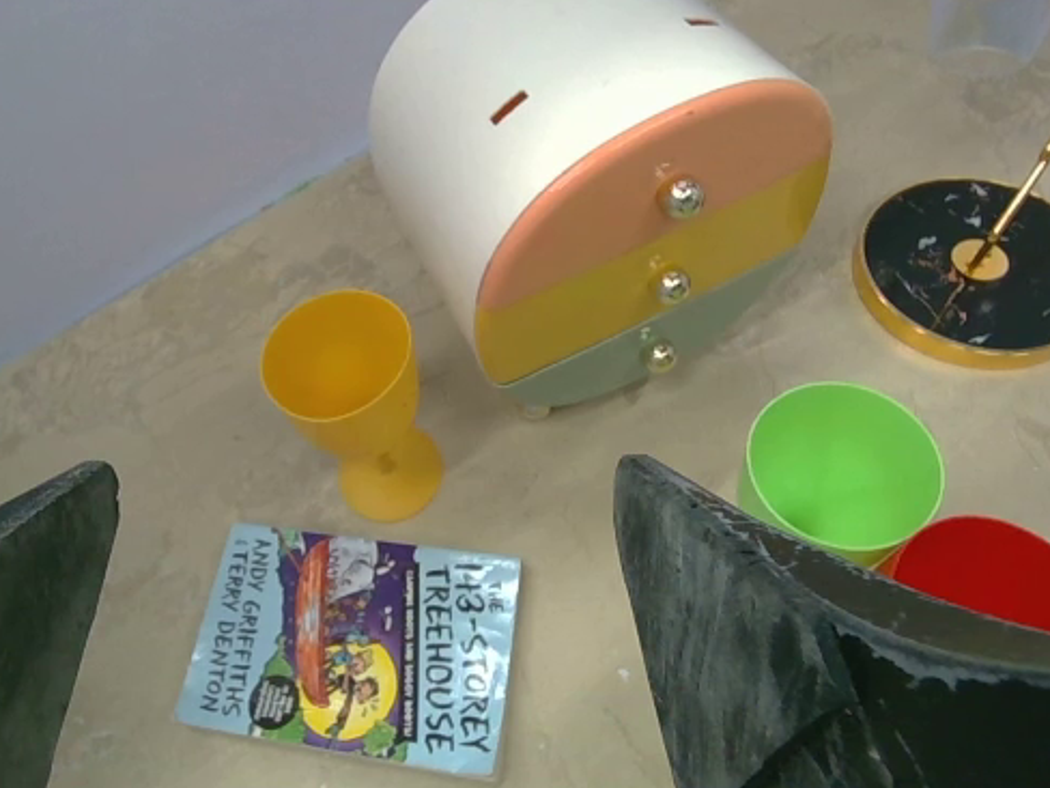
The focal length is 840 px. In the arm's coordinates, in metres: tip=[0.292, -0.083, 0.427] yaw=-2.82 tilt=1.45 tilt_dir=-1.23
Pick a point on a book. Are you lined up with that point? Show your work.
Book: at (362, 646)
Spot straight below the gripper: (515, 782)
Gap right in the image ≈ -0.087 m
Gap up in the image ≈ 0.075 m
Image right, in the arm's axes = (cos(yaw), sin(yaw)) = (cos(-2.82), sin(-2.82)) = (-0.949, -0.316)
Image up, in the arm's axes = (-sin(yaw), cos(yaw)) = (0.316, -0.949)
Move = gap right × image right + gap up × image up = -0.087 × (-0.949, -0.316) + 0.075 × (0.316, -0.949) = (0.106, -0.044) m
Target = tip + move = (0.292, -0.083) + (0.106, -0.044) = (0.398, -0.127) m
Distance to move = √(0.106² + (-0.044)²) = 0.115 m
Lined up (within 0.02 m)? 0.115 ≥ 0.02, so no
